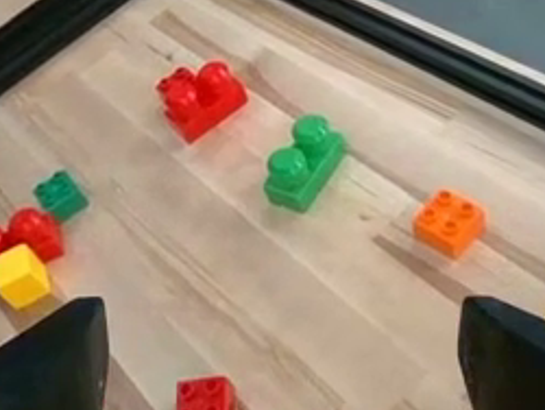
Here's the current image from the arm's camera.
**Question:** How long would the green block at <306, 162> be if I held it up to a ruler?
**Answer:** 6.8 cm.

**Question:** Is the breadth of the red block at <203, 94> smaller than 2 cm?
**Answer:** No.

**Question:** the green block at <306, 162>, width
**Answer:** 3.9 cm.

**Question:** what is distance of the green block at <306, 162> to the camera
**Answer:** 50.3 cm.

